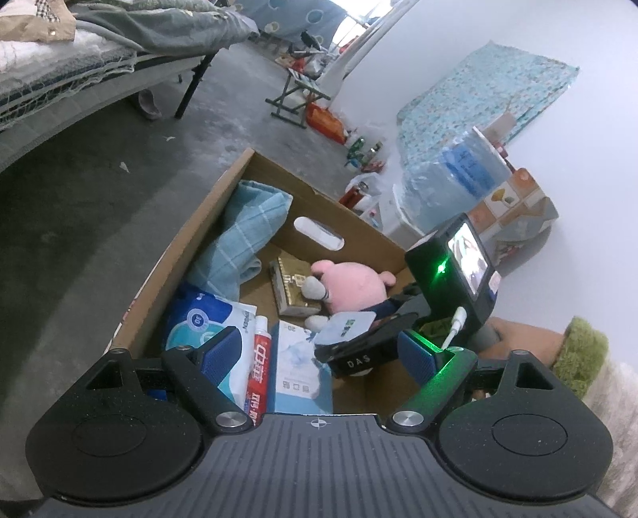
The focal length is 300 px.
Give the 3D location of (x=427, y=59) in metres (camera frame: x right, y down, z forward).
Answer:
(0.813, -1.559, 1.782)

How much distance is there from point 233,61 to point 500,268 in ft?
7.814

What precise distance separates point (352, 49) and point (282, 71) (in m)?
0.827

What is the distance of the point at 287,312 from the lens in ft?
1.140

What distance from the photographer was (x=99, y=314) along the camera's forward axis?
545mm

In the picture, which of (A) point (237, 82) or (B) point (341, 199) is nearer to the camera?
(B) point (341, 199)

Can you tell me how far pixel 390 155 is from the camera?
198.0cm

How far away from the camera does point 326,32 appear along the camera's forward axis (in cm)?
263.0

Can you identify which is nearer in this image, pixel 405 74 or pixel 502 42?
pixel 502 42

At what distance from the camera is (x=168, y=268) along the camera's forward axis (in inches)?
6.95

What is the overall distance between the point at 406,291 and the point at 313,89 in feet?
5.699

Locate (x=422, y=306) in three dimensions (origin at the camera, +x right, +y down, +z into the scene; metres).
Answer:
(0.092, 0.037, 0.257)

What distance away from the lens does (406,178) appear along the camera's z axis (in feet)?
3.571

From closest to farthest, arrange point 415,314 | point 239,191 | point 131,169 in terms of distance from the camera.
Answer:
point 415,314 → point 239,191 → point 131,169

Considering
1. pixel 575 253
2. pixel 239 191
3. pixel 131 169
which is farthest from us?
pixel 131 169

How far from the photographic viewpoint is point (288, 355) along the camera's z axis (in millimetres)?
301

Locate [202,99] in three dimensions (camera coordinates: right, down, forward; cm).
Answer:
(-62.4, -88.1, 133.5)

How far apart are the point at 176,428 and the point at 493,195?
34.12 inches

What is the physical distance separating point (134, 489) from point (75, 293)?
2.380 ft

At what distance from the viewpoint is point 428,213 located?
97.1 centimetres

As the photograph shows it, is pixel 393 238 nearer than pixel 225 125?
Yes

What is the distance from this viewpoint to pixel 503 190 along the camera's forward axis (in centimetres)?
69.2

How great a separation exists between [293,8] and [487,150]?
312.9 centimetres
